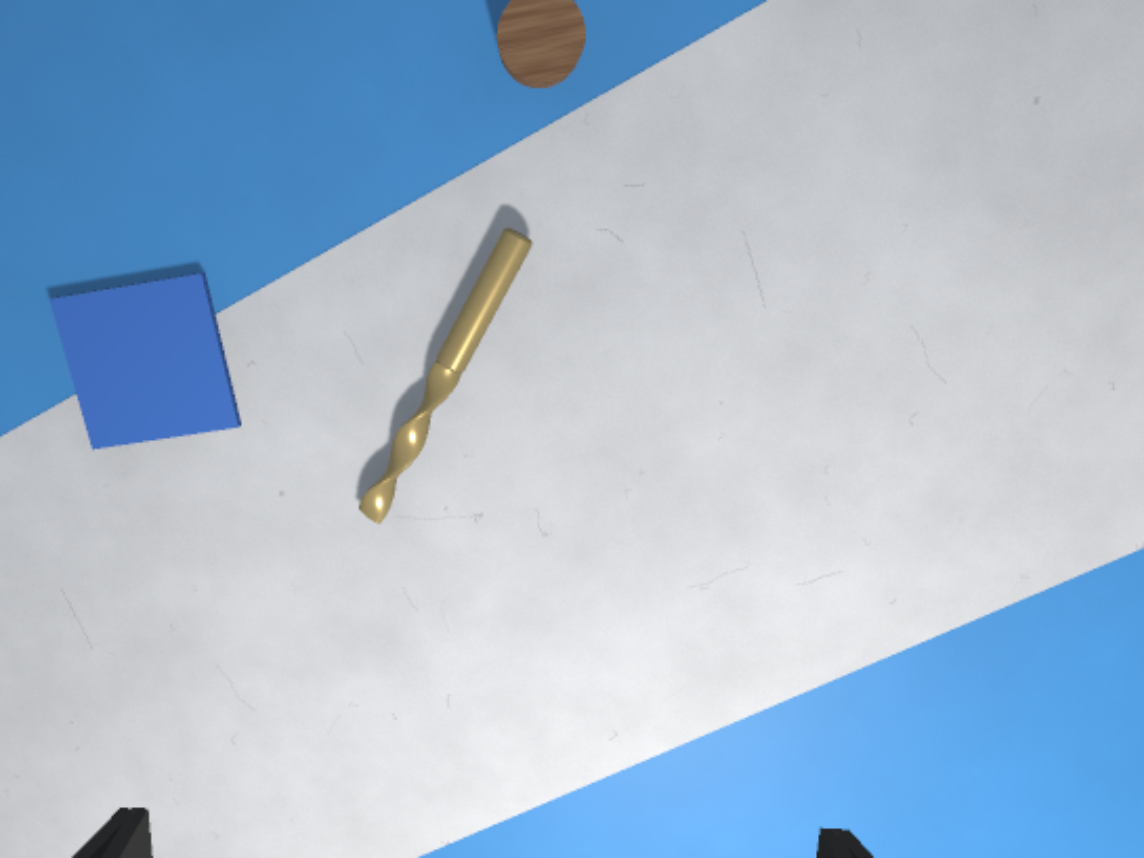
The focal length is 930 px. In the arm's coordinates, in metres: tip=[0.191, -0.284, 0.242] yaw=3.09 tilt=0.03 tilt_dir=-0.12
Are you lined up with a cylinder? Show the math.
Cylinder: at (540, 36)
Where the gripper would land: (512, 370)
Gap right in the picture: about 0.006 m
Gap up in the picture: about 0.115 m
Picture right, in the arm's axes = (cos(yaw), sin(yaw)) = (cos(3.09), sin(3.09)) = (-0.999, 0.052)
Picture up, in the arm's axes = (-sin(yaw), cos(yaw)) = (-0.052, -0.999)
Move = gap right * picture right + gap up * picture up = 0.006 * (-0.999, 0.052) + 0.115 * (-0.052, -0.999) = (-0.012, -0.115) m
Target = tip + move = (0.191, -0.284) + (-0.012, -0.115) = (0.179, -0.399) m
Length of the move = sqrt((-0.012)^2 + (-0.115)^2) = 0.116 m
Lined up (within 0.02 m)? 0.116 >= 0.02, so no
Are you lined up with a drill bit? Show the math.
Drill bit: at (450, 363)
Where the gripper would land: (512, 370)
Gap right in the picture: about -0.023 m
Gap up in the picture: about 0.005 m
Picture right, in the arm's axes = (cos(yaw), sin(yaw)) = (cos(3.09), sin(3.09)) = (-0.999, 0.052)
Picture up, in the arm's axes = (-sin(yaw), cos(yaw)) = (-0.052, -0.999)
Move = gap right * picture right + gap up * picture up = -0.023 * (-0.999, 0.052) + 0.005 * (-0.052, -0.999) = (0.023, -0.006) m
Target = tip + move = (0.191, -0.284) + (0.023, -0.006) = (0.214, -0.290) m
Length of the move = sqrt(0.023^2 + (-0.006)^2) = 0.024 m
Lined up (within 0.02 m)? 0.024 >= 0.02, so no
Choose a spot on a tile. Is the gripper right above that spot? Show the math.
Tile: at (147, 361)
Where the gripper would land: (512, 370)
Gap right in the picture: about -0.140 m
Gap up in the picture: about 0.001 m
Picture right, in the arm's axes = (cos(yaw), sin(yaw)) = (cos(3.09), sin(3.09)) = (-0.999, 0.052)
Picture up, in the arm's axes = (-sin(yaw), cos(yaw)) = (-0.052, -0.999)
Move = gap right * picture right + gap up * picture up = -0.140 * (-0.999, 0.052) + 0.001 * (-0.052, -0.999) = (0.140, -0.008) m
Target = tip + move = (0.191, -0.284) + (0.140, -0.008) = (0.331, -0.292) m
Length of the move = sqrt(0.140^2 + (-0.008)^2) = 0.140 m
Lined up (within 0.02 m)? 0.140 >= 0.02, so no
